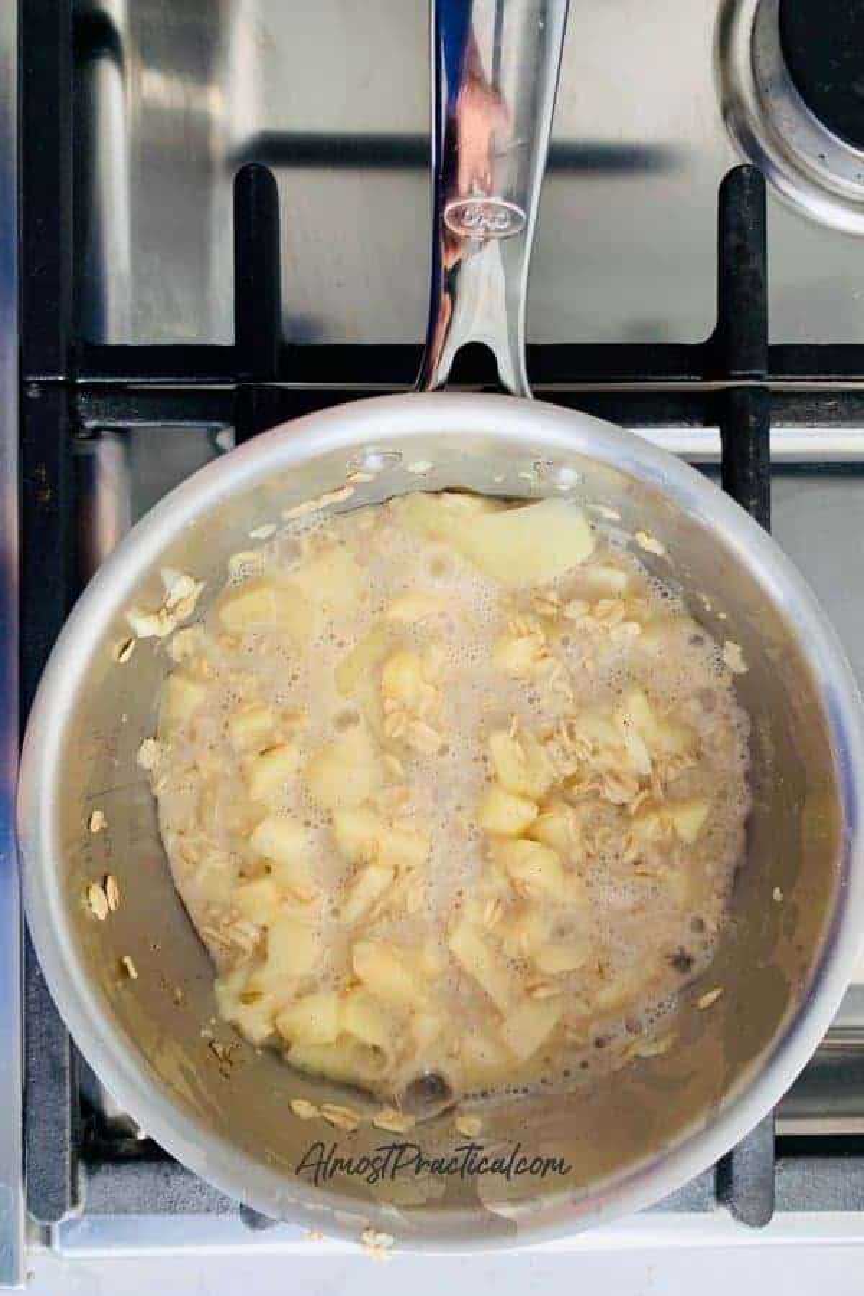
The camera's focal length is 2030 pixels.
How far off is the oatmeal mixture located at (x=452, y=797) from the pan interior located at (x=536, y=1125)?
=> 8.0 cm
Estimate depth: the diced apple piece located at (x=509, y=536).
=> 47.0 cm
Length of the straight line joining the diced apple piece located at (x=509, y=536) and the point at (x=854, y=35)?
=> 15.7 cm
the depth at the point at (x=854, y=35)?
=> 50.3 cm
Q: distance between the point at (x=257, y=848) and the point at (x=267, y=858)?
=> 0.3 cm
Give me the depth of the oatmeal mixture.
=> 48.2 cm
